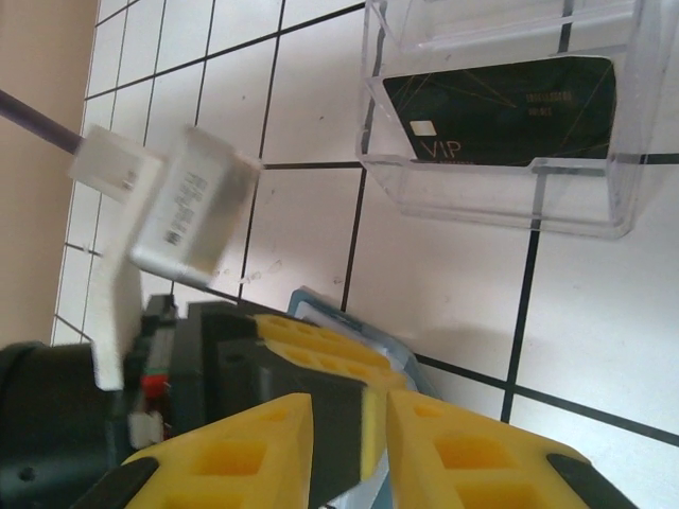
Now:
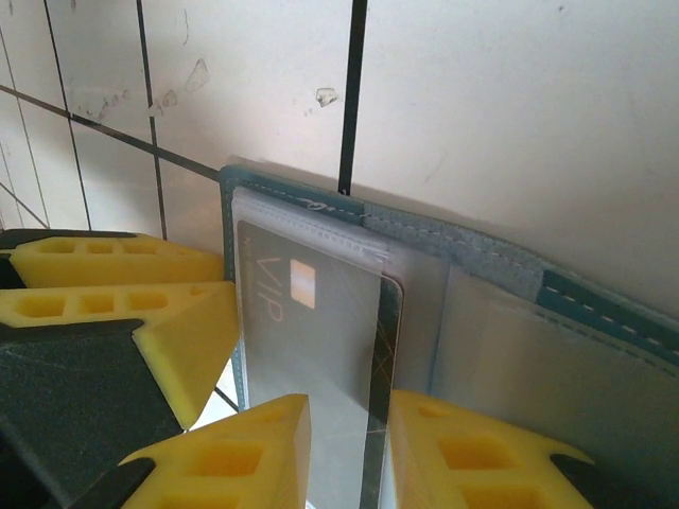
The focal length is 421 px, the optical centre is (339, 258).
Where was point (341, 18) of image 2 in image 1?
[345, 254]
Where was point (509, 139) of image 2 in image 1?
[399, 297]
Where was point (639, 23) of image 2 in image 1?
[427, 268]
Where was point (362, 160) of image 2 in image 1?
[350, 305]
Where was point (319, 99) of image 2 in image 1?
[334, 281]
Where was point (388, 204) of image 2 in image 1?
[360, 321]
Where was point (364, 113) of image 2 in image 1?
[352, 287]
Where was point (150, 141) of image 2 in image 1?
[236, 295]
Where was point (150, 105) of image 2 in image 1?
[242, 278]
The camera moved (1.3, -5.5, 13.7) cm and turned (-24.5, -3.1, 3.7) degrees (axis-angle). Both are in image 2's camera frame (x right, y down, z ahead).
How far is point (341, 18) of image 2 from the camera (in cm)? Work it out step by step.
Same point in image 1: (345, 254)
Lens distortion: small
With the camera's turn undone = (345, 254) rotated by (24.5, 3.1, -3.7) degrees = (363, 60)
Disparity in y = 60 - 18 = 42 px
Pixels from centre = 60 - 258 = -198 px
Depth = (focal length · move down - pixels from centre · move ahead) / disparity = (421 · (-5.5) - (-198) · 13.7) / 42 = (-2315.5 - (-2712.6)) / 42 = 397.1 / 42 = 9.5 cm
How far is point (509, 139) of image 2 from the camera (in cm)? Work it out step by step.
Same point in image 1: (399, 297)
Lens distortion: small
With the camera's turn undone = (399, 297) rotated by (24.5, 3.1, -3.7) degrees = (423, 106)
Disparity in x = 423 - 509 = -86 px
Pixels from centre = 423 - 339 = 84 px
Depth = (focal length · move right - pixels from centre · move ahead) / disparity = (421 · 1.3 - 84 · 13.7) / (-86) = (547.3 - 1150.8) / (-86) = -603.5 / (-86) = 7.0 cm
